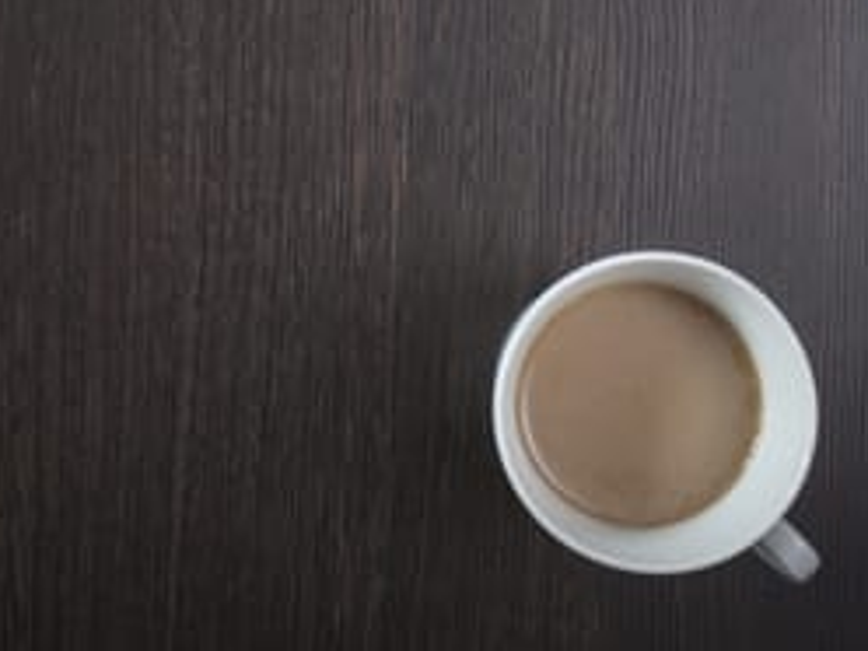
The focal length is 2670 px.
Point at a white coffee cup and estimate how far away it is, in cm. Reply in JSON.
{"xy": [757, 474], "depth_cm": 75.9}
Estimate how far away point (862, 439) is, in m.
0.810
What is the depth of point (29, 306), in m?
0.796
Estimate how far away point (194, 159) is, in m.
0.801
